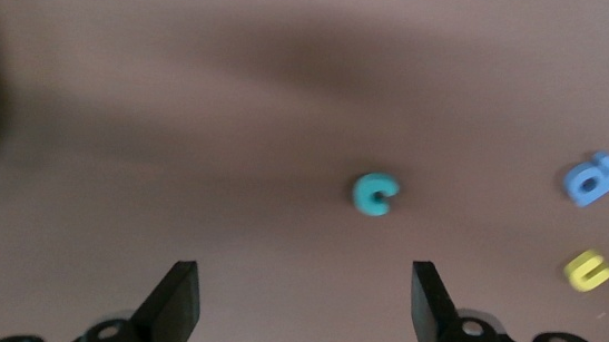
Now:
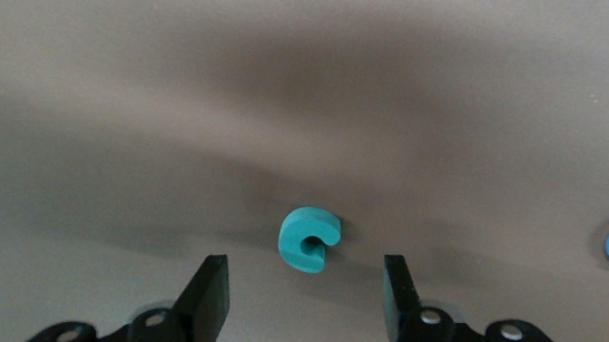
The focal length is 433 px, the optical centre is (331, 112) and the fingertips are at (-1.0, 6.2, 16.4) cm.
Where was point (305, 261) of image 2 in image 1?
[373, 207]
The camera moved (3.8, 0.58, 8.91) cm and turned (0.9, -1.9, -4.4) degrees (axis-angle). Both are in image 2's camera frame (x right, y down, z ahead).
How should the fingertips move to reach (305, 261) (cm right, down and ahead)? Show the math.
In image 1: (373, 207)
Lens distortion: small
Without the rotation = (373, 207) rotated by (-0.9, 1.9, 4.4) degrees = (380, 218)
Parallax in x = 380 - 305 = 75 px
Pixels from centre = 380 - 331 = 49 px
Depth = (focal length * move right - pixels from centre * move ahead) / parallax = (433 * 3.8 - 49 * 8.91) / 75 = (1645.4 - 436.59) / 75 = 1208.81 / 75 = 16.1 cm
Right of the camera = (x - centre x) * depth / focal length = (305 - 331) * 16.1 / 433 = -1.0 cm
Down from the camera = (y - centre y) * depth / focal length = (261 - 112) * 16.1 / 433 = 5.5 cm
Offset = (right, down, depth) - fingertips = (-1.0, 5.5, 16.1) - (-1.0, 6.2, 16.4) = (0.0, -0.7, -0.3) cm
Would closing now pinch that exact spot? yes
